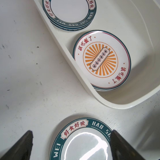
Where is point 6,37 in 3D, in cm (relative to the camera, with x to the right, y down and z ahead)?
(-22.3, -12.2, 27.4)

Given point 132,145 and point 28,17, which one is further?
point 28,17

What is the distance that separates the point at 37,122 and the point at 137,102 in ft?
0.781

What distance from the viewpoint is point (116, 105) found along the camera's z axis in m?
0.201

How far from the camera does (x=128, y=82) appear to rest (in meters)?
0.326

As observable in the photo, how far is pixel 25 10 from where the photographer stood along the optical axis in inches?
12.23

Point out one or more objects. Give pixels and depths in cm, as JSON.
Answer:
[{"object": "plastic bin", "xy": [142, 54], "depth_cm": 36.9}]

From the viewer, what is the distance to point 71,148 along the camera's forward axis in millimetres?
240

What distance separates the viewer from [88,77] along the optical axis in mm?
281

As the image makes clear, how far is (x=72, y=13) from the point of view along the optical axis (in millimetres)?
325

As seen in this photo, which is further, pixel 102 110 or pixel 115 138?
pixel 102 110

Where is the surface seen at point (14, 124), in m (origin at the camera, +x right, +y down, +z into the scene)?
(-0.164, 0.103, 0.227)

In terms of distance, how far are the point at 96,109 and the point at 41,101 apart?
15.8 centimetres

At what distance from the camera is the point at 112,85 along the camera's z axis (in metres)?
0.285

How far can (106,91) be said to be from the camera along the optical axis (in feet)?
1.007

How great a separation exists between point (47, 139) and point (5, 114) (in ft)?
0.399

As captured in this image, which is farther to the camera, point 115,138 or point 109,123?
point 109,123

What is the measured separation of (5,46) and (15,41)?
0.103 feet
